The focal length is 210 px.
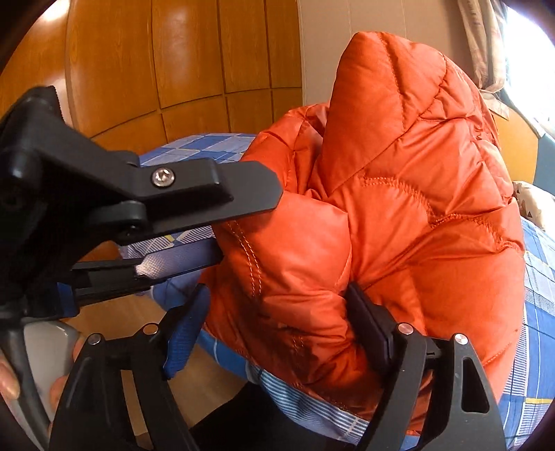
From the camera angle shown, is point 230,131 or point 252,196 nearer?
point 252,196

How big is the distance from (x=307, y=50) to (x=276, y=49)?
1.013ft

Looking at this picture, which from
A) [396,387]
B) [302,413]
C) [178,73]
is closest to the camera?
[396,387]

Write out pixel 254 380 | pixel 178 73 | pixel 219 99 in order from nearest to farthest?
1. pixel 254 380
2. pixel 178 73
3. pixel 219 99

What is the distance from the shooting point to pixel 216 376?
606mm

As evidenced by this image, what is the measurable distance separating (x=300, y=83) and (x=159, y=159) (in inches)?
51.27

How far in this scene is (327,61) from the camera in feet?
3.782

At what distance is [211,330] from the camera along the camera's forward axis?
15.8cm

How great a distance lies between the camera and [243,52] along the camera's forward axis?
88.5 cm

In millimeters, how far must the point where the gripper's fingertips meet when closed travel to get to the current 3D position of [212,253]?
51

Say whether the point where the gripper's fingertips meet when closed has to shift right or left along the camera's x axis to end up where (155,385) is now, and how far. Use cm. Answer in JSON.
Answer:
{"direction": "left", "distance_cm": 3.9}

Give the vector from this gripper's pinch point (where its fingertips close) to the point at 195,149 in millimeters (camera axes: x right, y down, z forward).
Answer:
(-285, -323, 525)

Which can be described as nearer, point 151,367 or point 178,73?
point 151,367

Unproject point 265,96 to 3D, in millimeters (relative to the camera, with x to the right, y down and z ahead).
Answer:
(-79, -882, 1179)

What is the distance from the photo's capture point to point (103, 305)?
74.0cm

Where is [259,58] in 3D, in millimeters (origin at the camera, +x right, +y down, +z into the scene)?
(-116, -1075, 986)

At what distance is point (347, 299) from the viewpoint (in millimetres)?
106

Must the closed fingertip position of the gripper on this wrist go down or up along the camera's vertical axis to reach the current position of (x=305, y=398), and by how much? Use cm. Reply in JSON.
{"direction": "down", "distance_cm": 10.1}

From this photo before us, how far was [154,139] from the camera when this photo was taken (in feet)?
2.545

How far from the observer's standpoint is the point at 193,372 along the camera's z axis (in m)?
0.613

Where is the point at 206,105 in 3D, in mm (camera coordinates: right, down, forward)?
(-366, -648, 907)

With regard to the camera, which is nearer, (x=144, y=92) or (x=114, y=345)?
(x=114, y=345)

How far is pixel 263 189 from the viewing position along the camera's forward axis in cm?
7.4

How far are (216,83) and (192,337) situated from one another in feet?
3.877

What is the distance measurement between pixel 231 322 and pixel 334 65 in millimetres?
1670

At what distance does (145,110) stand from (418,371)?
105.3 cm
